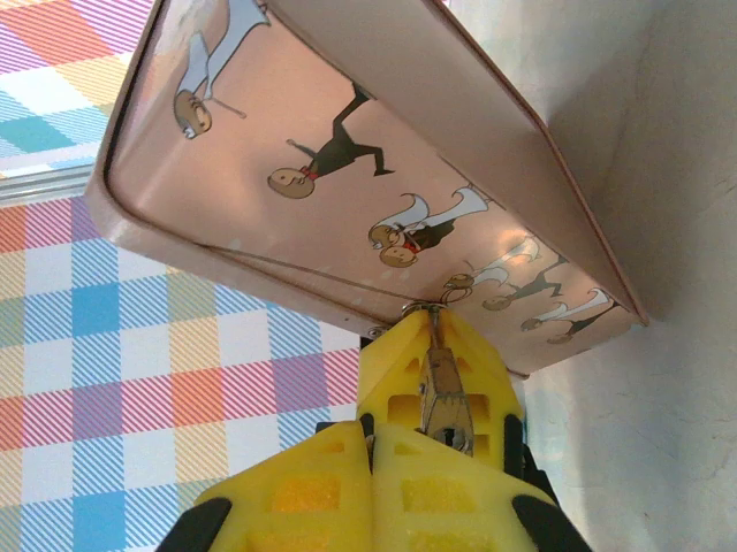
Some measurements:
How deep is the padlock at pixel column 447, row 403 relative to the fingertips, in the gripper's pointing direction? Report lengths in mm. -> Around 24 millimeters forward.
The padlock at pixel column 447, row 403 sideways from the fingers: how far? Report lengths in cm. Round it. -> About 2 centimeters right.
